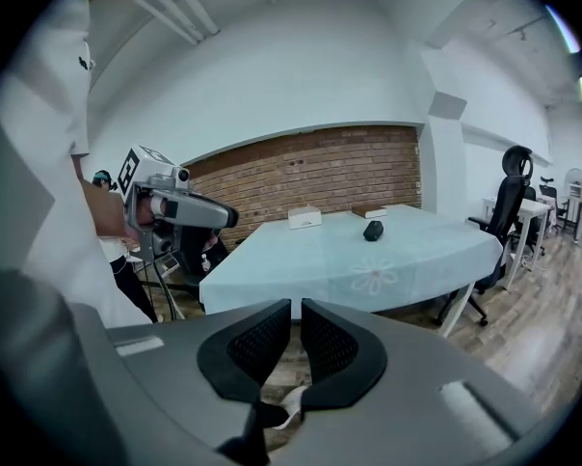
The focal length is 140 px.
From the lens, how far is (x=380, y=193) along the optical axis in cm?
108.5

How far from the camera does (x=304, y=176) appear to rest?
111.7 centimetres

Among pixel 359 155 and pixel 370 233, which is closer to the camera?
pixel 370 233

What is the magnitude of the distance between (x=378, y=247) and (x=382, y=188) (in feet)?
2.763

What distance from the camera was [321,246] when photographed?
1.954 ft

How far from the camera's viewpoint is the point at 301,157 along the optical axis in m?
1.077

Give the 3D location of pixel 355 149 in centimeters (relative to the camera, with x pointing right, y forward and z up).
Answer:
(50.7, 100.3, 66.8)

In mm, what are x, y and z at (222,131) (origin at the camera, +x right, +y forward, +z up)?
(-549, 952, 792)

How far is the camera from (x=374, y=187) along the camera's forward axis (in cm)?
107.7

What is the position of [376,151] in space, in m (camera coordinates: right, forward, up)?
(0.689, 0.985, 0.658)

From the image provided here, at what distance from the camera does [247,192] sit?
1.208m

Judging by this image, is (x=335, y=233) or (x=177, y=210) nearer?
(x=177, y=210)

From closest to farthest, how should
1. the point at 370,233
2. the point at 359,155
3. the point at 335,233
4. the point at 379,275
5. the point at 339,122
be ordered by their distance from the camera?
1. the point at 379,275
2. the point at 370,233
3. the point at 335,233
4. the point at 339,122
5. the point at 359,155

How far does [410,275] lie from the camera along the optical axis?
368 mm

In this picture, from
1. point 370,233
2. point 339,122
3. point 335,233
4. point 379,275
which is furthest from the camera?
point 339,122

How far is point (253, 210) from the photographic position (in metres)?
1.247

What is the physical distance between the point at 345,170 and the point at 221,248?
1.209 meters

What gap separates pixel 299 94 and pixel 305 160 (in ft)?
1.678

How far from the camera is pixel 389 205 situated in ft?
3.564

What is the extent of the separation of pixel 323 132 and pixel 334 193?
0.498m

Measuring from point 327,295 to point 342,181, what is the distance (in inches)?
37.84

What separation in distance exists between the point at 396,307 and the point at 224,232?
4.565ft

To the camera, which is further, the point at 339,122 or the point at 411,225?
the point at 339,122
